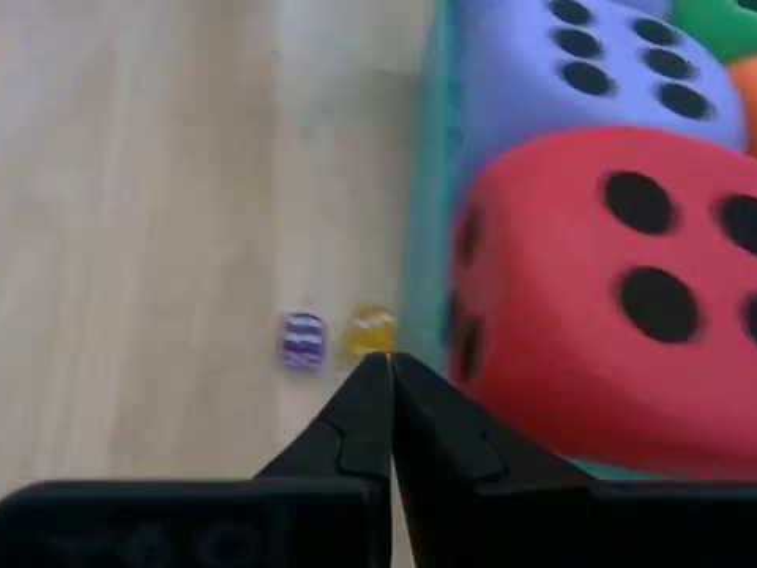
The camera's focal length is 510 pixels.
open gripper how much for the tiny purple die @ (305, 330)? Measure in centimetres.
1.4
How far back from the lens is the tiny purple die @ (305, 330)? Measure in centimetres.
17.5
